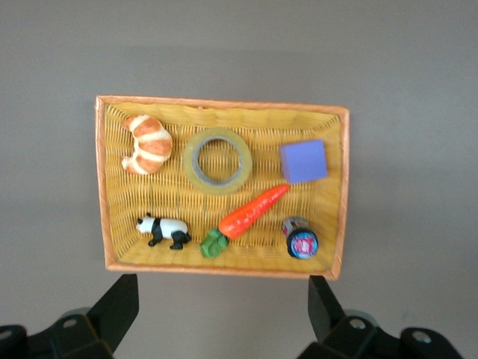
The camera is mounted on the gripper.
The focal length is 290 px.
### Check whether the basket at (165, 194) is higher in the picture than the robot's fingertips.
yes

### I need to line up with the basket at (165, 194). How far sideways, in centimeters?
left 12.8 cm

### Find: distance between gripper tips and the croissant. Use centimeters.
about 35.0 cm

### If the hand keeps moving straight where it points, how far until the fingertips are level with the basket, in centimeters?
about 36.3 cm

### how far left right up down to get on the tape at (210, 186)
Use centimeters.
left 4.1 cm, up 2.8 cm

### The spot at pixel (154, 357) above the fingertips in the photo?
no

